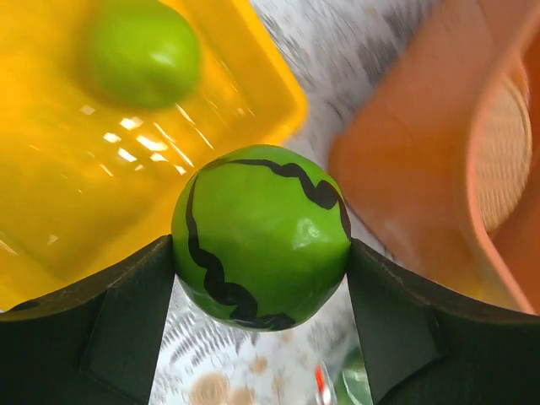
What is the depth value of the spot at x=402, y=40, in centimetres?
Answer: 38.9cm
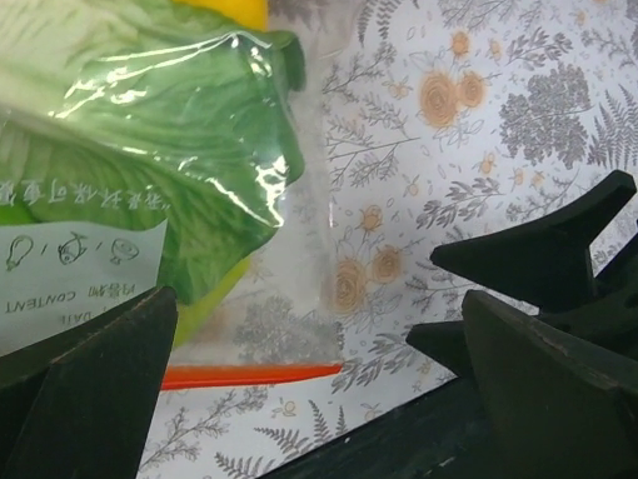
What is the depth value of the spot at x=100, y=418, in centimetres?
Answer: 10.0cm
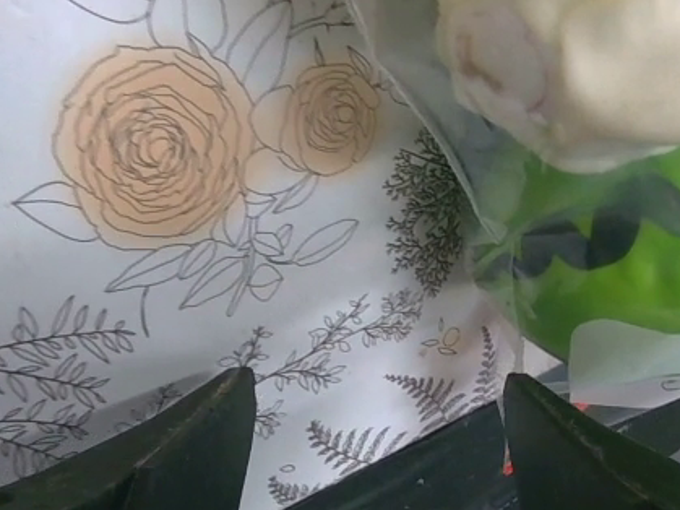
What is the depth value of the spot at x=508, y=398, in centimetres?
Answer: 13.8cm
